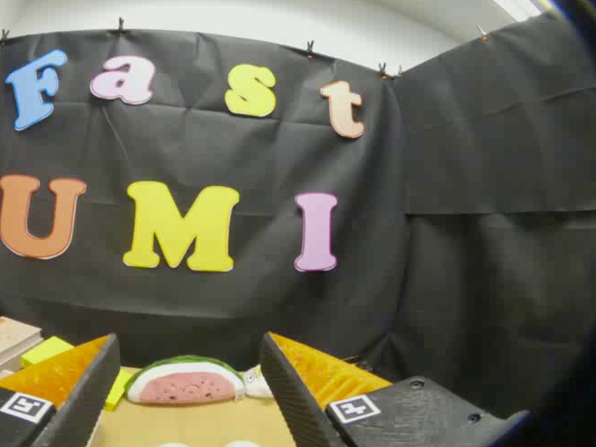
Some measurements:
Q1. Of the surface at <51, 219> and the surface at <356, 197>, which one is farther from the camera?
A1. The surface at <356, 197>

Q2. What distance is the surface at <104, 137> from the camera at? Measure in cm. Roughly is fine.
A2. 72 cm

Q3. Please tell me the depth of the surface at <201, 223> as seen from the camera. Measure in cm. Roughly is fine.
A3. 83 cm

